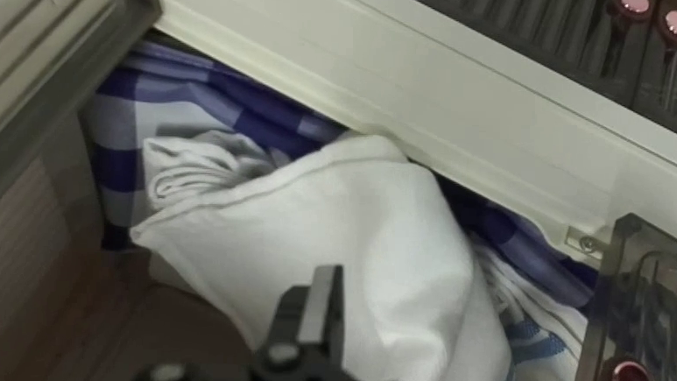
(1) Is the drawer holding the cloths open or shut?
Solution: The drawer is open, with the cloths inside showing.
(2) What's the z-distance of the rumpled white cloth towel seen at (368, 252) from the camera? [centimetres]
Solution: It's roughly 23.5cm from the lens.
(3) Between the surface at (503, 192) and the surface at (385, 0), how far is it? [centimetres]
Solution: Straight line: 9.4cm.
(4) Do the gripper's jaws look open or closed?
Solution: The dark jaws at the bottom appear to be closed or nearly closed.
(5) what's the real distance the surface at (273, 33) to the rumpled white cloth towel seen at (368, 252)
[centimetres]
Solution: My estimate is 9.2cm.
(6) I'm wondering how far the surface at (182, 116) is from the surface at (131, 101). [centimetres]
Solution: Somewhere around 2.1cm.
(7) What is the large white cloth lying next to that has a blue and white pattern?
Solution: A blue and white checked cloth
